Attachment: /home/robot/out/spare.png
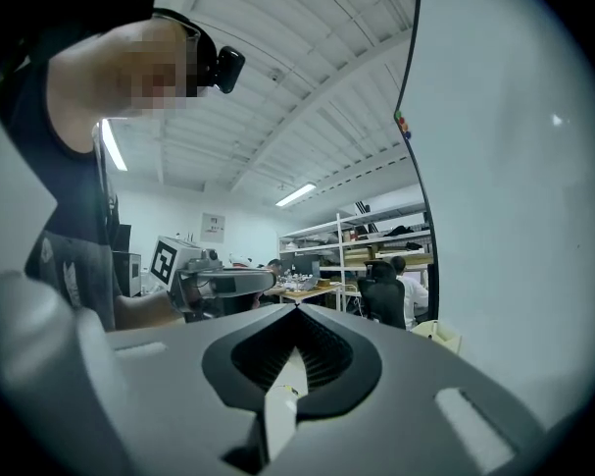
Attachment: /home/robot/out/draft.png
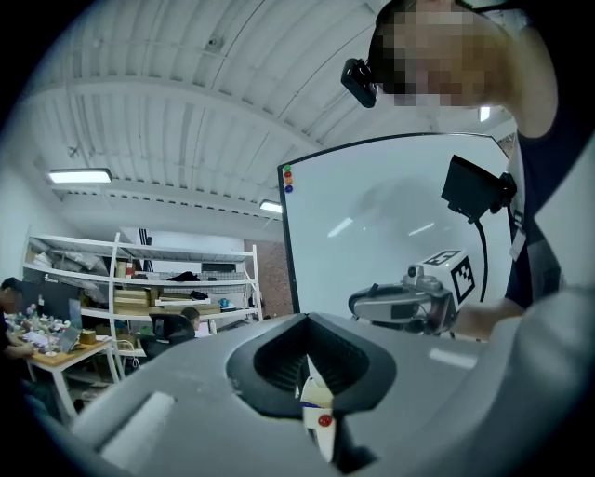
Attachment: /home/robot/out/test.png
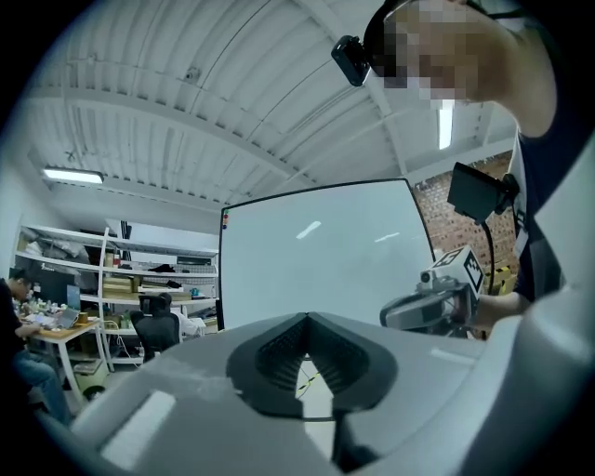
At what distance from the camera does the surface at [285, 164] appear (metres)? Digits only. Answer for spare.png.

2.40

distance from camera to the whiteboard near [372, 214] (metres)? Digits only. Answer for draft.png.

0.36

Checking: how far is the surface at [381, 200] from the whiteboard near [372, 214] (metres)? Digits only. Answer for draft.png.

0.05

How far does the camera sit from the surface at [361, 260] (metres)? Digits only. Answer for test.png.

0.60

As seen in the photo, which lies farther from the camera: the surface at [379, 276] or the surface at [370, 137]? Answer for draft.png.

surface at [370, 137]

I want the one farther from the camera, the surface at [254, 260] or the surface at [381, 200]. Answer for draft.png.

surface at [254, 260]

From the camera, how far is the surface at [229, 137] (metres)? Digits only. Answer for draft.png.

1.21

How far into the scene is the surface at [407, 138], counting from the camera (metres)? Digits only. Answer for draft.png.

0.37

